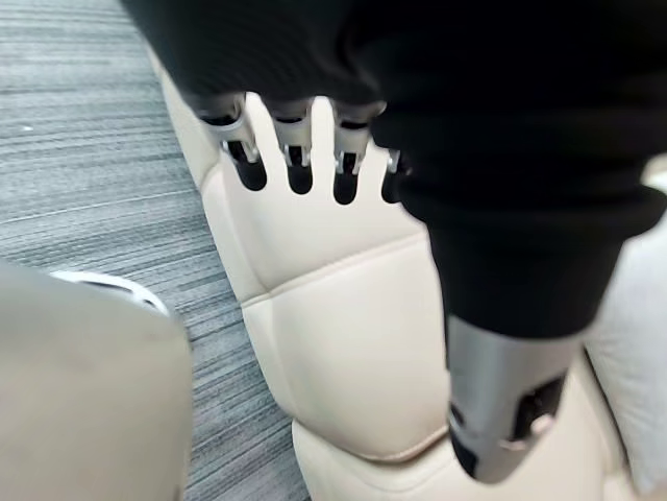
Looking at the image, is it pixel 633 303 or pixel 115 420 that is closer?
pixel 115 420

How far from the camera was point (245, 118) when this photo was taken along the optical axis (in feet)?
0.36

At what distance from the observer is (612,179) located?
1.68 inches

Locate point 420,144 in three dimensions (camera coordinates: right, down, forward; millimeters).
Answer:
(13, -19, 52)

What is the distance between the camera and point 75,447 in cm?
13.0

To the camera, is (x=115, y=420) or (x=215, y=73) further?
(x=115, y=420)

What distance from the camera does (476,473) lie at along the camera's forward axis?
0.07 m

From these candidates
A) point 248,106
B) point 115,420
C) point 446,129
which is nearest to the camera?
point 446,129

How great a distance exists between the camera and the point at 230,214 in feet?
1.49

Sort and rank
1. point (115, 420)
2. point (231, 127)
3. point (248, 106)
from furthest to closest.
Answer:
point (248, 106) > point (115, 420) > point (231, 127)

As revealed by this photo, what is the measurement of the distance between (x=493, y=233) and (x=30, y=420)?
0.571ft

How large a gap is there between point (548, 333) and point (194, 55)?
0.269ft

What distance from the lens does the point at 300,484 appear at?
0.58 meters

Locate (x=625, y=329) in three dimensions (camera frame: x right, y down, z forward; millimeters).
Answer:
(340, 82, 376)

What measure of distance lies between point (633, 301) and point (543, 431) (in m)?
0.43

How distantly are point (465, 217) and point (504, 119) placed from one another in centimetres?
1.4

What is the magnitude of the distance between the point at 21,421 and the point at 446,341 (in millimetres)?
159

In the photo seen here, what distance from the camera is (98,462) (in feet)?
0.45

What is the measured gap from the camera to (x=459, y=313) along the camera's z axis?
57mm

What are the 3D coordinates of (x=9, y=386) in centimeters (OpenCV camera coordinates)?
(-13.1, 5.0, 12.2)

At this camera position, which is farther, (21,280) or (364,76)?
(21,280)

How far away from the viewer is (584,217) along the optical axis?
43 millimetres
